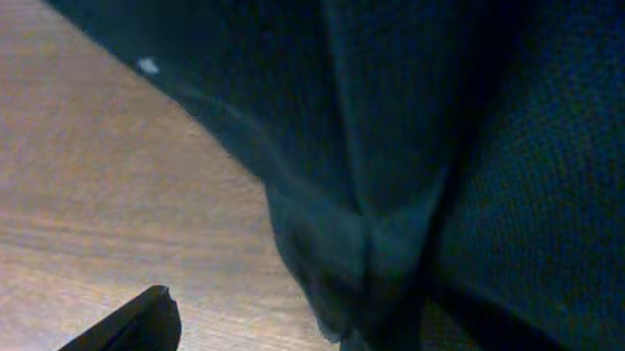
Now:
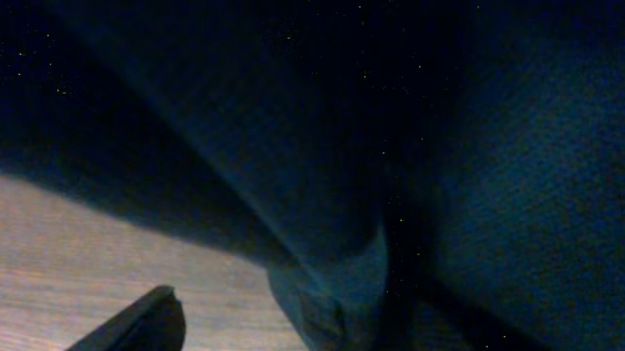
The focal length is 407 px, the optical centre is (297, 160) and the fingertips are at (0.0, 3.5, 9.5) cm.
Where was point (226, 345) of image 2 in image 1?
[242, 288]
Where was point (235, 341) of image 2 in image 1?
[251, 285]
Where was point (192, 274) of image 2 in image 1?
[207, 217]
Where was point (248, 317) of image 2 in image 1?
[266, 263]
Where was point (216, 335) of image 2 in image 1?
[231, 277]
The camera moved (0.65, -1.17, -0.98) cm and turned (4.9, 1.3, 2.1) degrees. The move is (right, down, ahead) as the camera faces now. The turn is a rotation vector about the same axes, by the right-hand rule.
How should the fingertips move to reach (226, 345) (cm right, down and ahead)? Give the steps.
Match in image 1: (242, 288)
Lens distortion: small
Corrected for the turn = (242, 288) rotated by (-4.9, -1.3, -2.1) degrees = (236, 330)
Shift in y = 330 - 345 = -15 px
Pixels from centre = 330 - 160 = 170 px
Depth = (focal length * move down - pixels from centre * move ahead) / shift = (407 * (-1.17) - 170 * (-0.98)) / (-15) = (-476.19 - (-166.6)) / (-15) = -309.59 / (-15) = 20.6 cm
Right of the camera = (x - centre x) * depth / focal length = (226 - 297) * 20.6 / 407 = -3.6 cm
Down from the camera = (y - centre y) * depth / focal length = (345 - 160) * 20.6 / 407 = 9.4 cm
Offset = (right, down, depth) - fingertips = (-3.6, 9.4, 20.6) - (0.0, 3.5, 9.5) = (-3.6, 5.9, 11.1) cm
Would the fingertips close on that exact spot? no
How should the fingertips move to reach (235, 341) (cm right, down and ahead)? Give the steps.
Match in image 1: (251, 285)
Lens distortion: small
Corrected for the turn = (251, 285) rotated by (-4.9, -1.3, -2.1) degrees = (245, 326)
Shift in y = 326 - 341 = -15 px
Pixels from centre = 326 - 160 = 166 px
Depth = (focal length * move down - pixels from centre * move ahead) / shift = (407 * (-1.17) - 166 * (-0.98)) / (-15) = (-476.19 - (-162.68)) / (-15) = -313.51 / (-15) = 20.9 cm
Right of the camera = (x - centre x) * depth / focal length = (235 - 297) * 20.9 / 407 = -3.2 cm
Down from the camera = (y - centre y) * depth / focal length = (341 - 160) * 20.9 / 407 = 9.3 cm
Offset = (right, down, depth) - fingertips = (-3.2, 9.3, 20.9) - (0.0, 3.5, 9.5) = (-3.2, 5.8, 11.4) cm
Would the fingertips close on that exact spot? no
